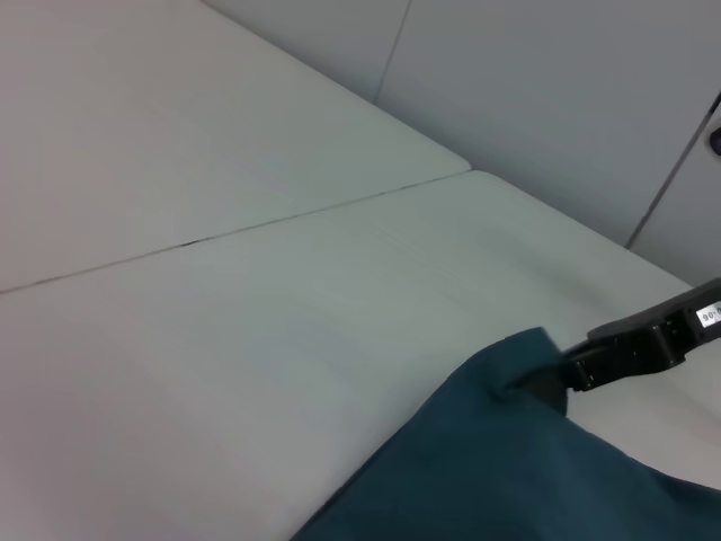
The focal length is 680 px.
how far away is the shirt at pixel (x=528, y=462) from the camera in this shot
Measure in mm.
Looks like 396 millimetres.
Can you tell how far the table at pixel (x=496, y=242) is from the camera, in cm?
Roughly 67.4 centimetres.
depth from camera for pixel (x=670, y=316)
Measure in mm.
About 432 millimetres.
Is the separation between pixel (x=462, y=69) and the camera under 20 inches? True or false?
false
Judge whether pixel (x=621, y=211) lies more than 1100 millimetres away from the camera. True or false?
false
